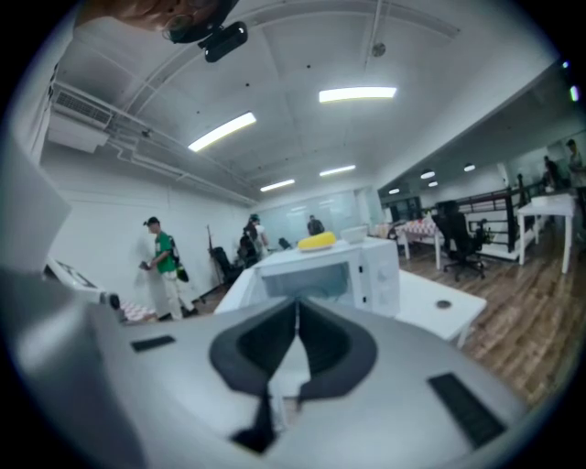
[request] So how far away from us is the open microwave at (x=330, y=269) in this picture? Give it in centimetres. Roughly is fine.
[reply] 64 cm.
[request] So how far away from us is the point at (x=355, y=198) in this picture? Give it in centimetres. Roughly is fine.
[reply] 535 cm.
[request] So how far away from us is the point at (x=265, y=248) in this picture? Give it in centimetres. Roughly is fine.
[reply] 229 cm.
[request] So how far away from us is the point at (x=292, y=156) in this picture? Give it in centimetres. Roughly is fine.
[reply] 465 cm.
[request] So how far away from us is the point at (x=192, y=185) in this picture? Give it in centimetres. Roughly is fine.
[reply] 294 cm.
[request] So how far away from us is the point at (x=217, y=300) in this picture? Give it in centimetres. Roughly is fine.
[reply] 259 cm.
